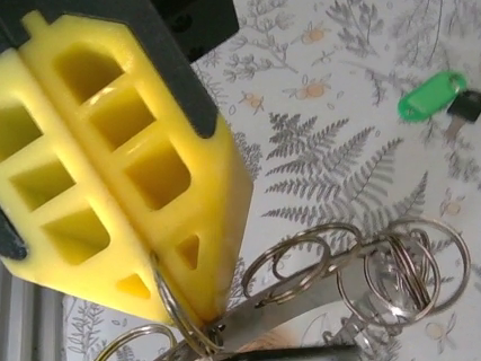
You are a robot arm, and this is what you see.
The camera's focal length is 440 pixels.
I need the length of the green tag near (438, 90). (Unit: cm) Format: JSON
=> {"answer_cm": 4.9}
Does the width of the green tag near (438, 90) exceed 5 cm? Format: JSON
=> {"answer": false}
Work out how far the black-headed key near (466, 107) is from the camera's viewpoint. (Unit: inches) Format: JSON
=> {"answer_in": 10.9}
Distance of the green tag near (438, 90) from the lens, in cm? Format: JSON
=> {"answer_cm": 28.4}
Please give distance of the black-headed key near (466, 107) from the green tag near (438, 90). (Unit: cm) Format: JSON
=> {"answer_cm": 2.1}
